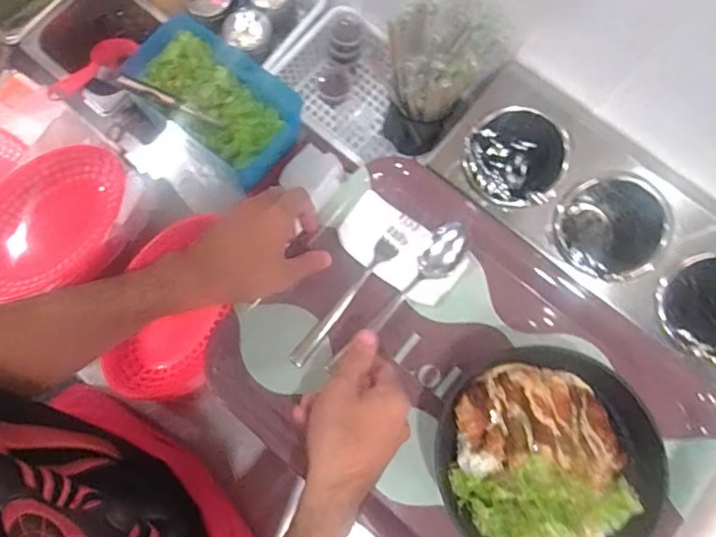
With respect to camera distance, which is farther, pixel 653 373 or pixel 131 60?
pixel 131 60

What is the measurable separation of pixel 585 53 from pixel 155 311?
487mm

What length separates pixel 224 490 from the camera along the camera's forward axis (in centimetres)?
65.9

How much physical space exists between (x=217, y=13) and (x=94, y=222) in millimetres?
324

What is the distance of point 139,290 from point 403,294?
25.5 centimetres

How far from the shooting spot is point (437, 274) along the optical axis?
551 mm

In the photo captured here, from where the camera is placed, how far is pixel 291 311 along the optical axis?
0.548 m

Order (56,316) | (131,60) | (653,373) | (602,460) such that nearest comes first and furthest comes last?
1. (56,316)
2. (602,460)
3. (653,373)
4. (131,60)

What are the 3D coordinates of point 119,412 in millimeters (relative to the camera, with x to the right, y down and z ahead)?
(-294, 177, 653)

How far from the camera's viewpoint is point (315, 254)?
531 millimetres

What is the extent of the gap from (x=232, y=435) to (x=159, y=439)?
3.54 inches

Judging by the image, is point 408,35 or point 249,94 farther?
point 249,94

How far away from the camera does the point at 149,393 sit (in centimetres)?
60.1

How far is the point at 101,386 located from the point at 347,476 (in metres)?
0.410

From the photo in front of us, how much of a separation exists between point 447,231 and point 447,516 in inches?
10.56

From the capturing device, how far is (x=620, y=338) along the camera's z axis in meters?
0.576

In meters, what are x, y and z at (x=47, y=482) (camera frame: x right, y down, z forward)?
(-0.190, 0.131, 0.320)

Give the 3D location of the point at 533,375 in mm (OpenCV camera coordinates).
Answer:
(150, 93, 492)

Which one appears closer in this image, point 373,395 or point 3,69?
point 373,395

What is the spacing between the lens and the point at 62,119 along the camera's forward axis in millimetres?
616

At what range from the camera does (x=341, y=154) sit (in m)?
0.704

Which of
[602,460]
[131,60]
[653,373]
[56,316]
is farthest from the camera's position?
[131,60]

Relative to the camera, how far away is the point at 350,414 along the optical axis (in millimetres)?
421
